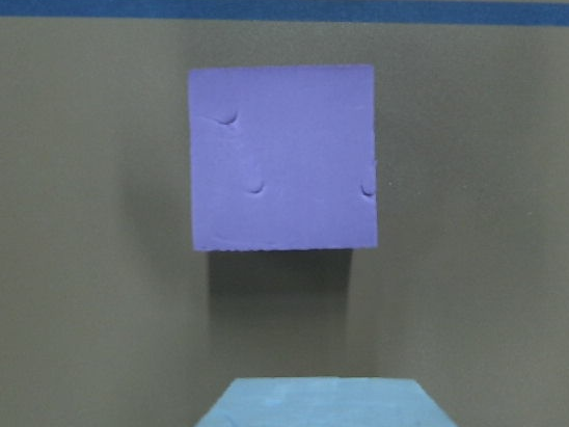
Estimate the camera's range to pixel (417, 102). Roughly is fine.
Around 22 centimetres.

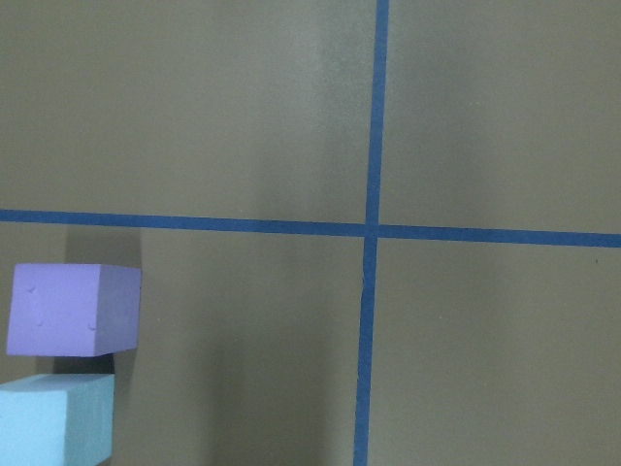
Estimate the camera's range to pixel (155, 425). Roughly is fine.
Around 34 centimetres.

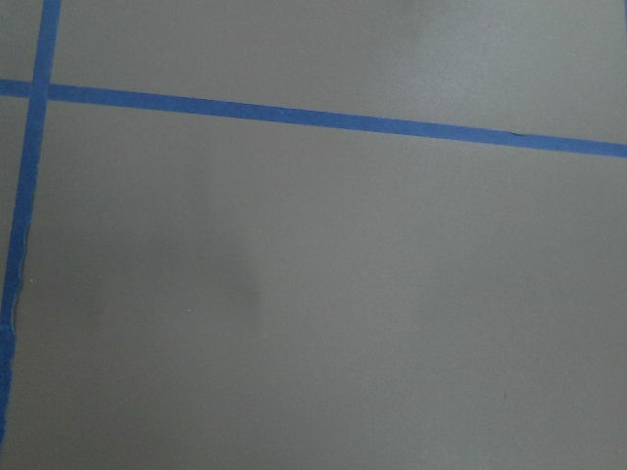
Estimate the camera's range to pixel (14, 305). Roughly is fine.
Around 26 centimetres.

